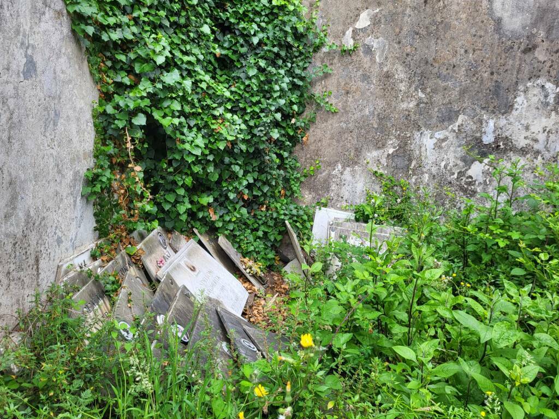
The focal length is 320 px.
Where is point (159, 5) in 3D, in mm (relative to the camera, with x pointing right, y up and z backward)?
(-1136, 1925, -3059)

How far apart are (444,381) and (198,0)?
13.5 feet

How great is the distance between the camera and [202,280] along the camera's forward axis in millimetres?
3381

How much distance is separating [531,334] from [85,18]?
364cm

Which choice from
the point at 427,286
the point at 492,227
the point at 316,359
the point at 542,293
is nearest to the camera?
the point at 316,359

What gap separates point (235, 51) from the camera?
405cm

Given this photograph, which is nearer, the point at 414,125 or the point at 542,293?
the point at 542,293

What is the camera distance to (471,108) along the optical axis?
4.14 meters

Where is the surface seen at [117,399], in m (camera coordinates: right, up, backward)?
(-0.70, -0.82, -1.40)

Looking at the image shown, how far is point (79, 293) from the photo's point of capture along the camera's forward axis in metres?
2.29

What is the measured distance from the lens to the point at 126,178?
9.78ft

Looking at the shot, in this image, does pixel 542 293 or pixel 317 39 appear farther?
pixel 317 39

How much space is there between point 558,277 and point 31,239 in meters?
3.34

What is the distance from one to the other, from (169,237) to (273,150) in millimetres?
1775

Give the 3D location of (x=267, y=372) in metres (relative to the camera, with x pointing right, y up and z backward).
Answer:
(-0.06, -0.81, -1.61)

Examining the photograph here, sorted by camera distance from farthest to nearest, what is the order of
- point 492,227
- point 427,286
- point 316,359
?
point 492,227, point 427,286, point 316,359

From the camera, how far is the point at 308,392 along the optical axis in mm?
1467

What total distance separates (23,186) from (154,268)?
1.33 m

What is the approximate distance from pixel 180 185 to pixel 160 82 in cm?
100

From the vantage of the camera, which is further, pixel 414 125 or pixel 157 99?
pixel 414 125

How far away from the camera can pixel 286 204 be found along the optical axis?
4.56 m

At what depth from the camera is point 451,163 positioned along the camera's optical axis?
4.27 m

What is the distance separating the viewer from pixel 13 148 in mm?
1938
